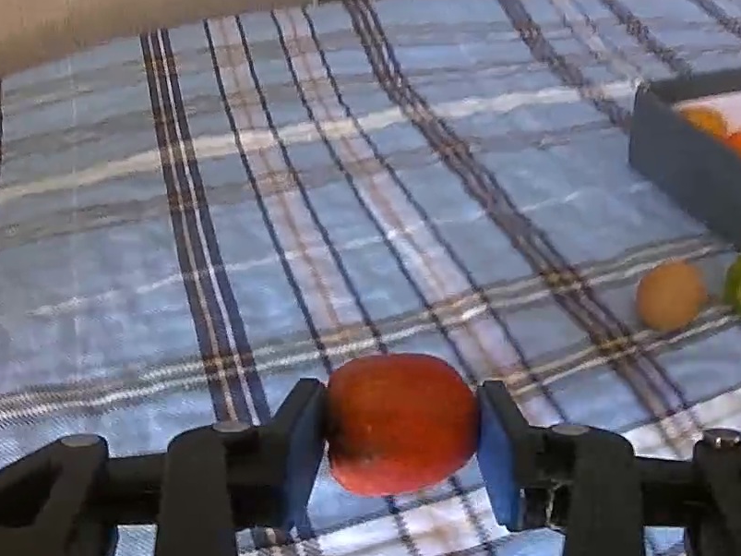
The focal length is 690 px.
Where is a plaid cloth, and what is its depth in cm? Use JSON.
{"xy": [219, 211], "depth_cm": 29.0}
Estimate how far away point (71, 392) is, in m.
0.210
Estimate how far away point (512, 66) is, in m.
0.405
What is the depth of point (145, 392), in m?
0.212
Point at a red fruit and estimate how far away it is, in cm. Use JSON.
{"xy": [401, 436], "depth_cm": 13.0}
